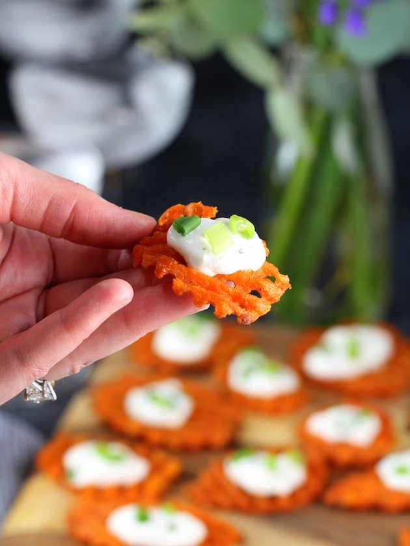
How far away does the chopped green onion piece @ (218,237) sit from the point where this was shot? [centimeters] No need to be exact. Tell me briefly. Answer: Looks like 47cm.
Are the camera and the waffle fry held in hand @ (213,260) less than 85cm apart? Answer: yep
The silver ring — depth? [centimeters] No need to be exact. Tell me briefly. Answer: Its depth is about 50cm.
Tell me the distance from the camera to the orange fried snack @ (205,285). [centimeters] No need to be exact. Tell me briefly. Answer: It's about 47cm away.
